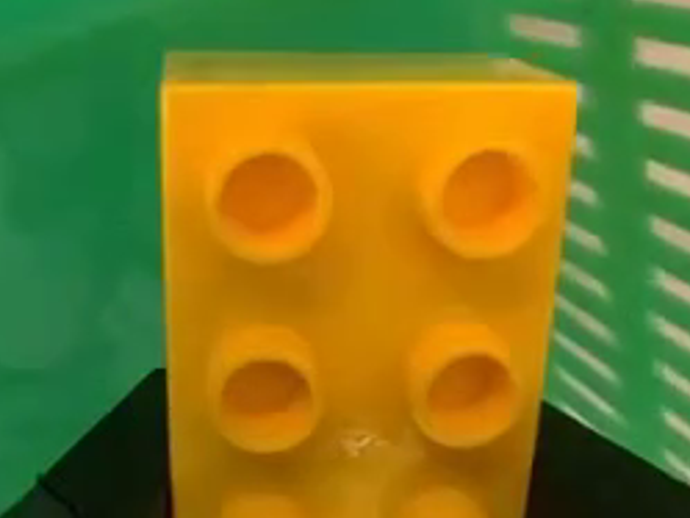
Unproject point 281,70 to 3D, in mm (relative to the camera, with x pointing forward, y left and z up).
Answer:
(72, 5, 15)

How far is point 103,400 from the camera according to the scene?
0.483ft

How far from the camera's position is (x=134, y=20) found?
12.3 cm

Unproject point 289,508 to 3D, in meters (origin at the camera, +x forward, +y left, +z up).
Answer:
(0.076, 0.005, -0.021)

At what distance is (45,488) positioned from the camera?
71 millimetres

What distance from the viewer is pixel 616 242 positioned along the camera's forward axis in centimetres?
12.8

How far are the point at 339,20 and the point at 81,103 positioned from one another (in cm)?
3.9

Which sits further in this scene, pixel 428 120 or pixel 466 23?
pixel 466 23

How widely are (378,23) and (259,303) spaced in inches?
2.90

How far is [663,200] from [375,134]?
0.207ft

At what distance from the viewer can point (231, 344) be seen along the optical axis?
7.0 centimetres

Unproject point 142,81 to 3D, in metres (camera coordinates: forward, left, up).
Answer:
(0.127, 0.029, 0.026)

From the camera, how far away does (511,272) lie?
0.07 m

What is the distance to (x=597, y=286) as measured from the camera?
0.14 meters

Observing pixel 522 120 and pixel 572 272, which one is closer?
pixel 522 120

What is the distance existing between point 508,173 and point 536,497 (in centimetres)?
2.7

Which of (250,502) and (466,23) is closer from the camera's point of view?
(250,502)

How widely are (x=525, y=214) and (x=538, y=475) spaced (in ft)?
0.08

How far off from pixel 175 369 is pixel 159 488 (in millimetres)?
10

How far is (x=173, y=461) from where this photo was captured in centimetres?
7.6

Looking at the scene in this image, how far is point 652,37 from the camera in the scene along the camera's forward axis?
110 mm
